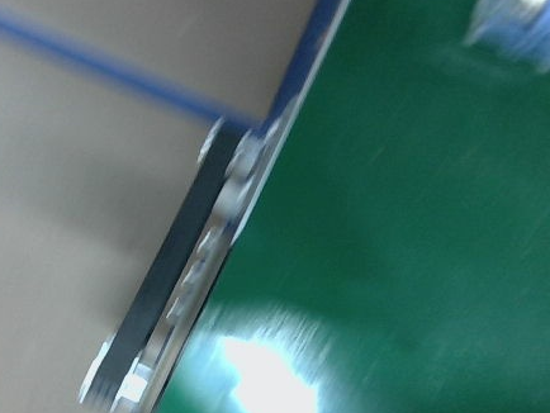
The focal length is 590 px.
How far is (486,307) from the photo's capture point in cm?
21.0

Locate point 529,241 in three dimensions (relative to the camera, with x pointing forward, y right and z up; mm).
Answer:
(210, 87, -12)

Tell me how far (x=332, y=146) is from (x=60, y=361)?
171 millimetres

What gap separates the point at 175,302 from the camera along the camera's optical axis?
217 millimetres

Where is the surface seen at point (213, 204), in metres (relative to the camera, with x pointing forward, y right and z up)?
(0.217, -0.023, 0.001)

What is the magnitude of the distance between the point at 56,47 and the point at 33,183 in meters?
0.066

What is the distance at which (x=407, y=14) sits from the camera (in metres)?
0.208

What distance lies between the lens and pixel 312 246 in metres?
0.208

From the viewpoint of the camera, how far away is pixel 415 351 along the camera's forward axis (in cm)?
21.0

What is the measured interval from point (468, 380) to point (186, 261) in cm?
10.8

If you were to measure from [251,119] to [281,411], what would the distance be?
0.441 ft

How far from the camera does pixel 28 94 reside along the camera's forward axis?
0.903 ft

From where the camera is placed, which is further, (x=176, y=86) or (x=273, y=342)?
(x=176, y=86)

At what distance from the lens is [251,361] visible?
0.209m

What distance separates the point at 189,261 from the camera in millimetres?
215

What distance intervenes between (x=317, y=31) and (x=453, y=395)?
16.9 cm

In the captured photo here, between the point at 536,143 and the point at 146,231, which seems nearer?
the point at 536,143

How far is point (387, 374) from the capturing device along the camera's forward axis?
0.210 m

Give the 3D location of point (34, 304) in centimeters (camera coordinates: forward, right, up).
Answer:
(27.6, -11.6, -4.8)

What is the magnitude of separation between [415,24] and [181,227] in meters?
0.109

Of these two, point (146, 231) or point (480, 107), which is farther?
point (146, 231)
